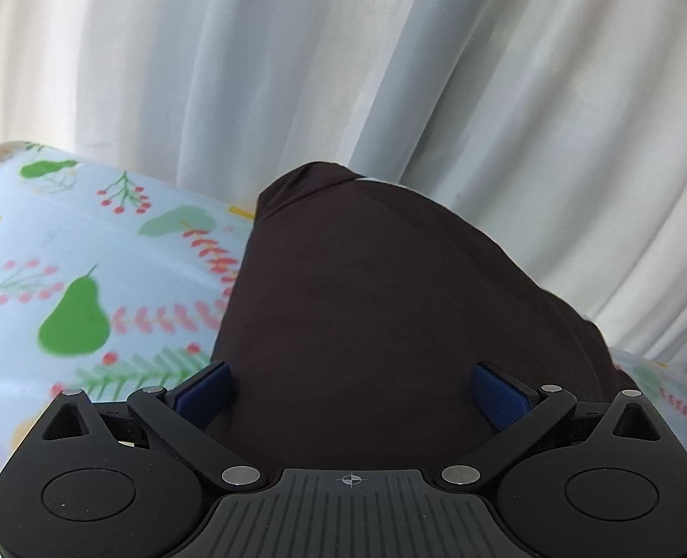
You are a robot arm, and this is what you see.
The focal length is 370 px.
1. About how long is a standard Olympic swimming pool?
About 50 metres
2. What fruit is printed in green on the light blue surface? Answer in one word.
Pear
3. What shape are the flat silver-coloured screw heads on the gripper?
Round, like small discs
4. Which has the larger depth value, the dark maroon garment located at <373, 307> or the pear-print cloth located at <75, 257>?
For the dark maroon garment located at <373, 307> versus the pear-print cloth located at <75, 257>, the deeper object is the pear-print cloth.
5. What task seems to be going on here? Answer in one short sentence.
A gripper seems to be handling a piece of dark cloth.
